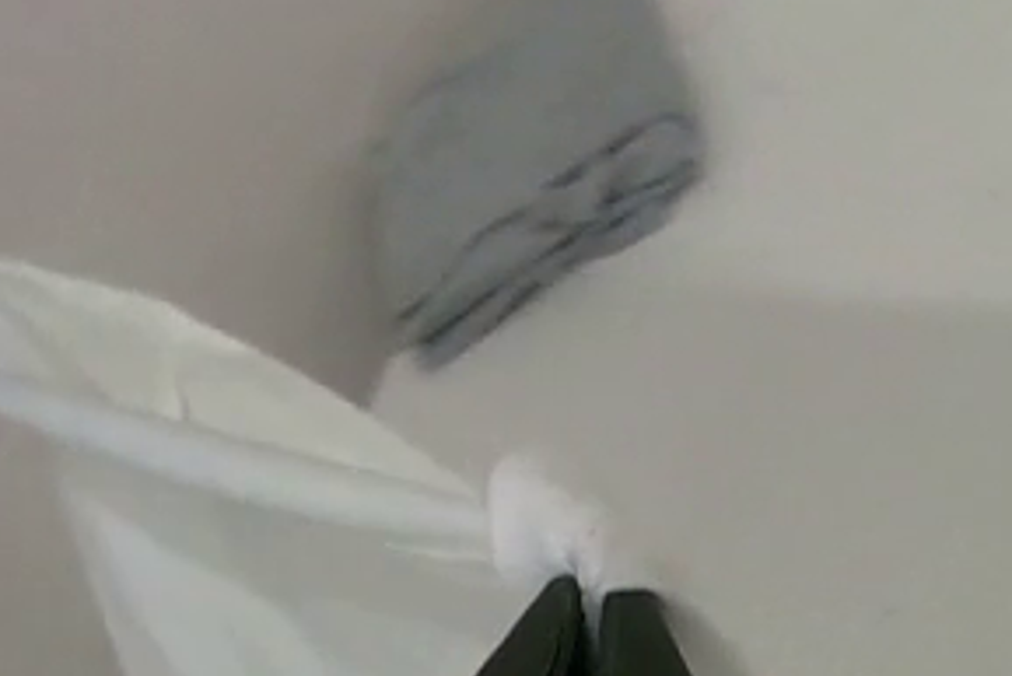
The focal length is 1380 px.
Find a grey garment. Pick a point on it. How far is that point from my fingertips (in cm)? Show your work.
Where the fingertips would meet: pixel (597, 604), depth ≈ 14.9 cm
Grey garment: pixel (548, 152), depth ≈ 73.7 cm
Ahead = object depth - fingertip depth = 73.7 - 14.9 = 58.8 cm
Right of the fingertips ≈ -4.6 cm
Down from the fingertips ≈ -16.5 cm
Straight-line distance = √(ahead² + right² + down²) = √(58.8² + (-4.6)² + (-16.5)²) = 61.2 cm
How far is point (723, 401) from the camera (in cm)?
63.3
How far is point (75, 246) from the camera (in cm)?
75.2
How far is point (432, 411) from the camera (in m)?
0.774
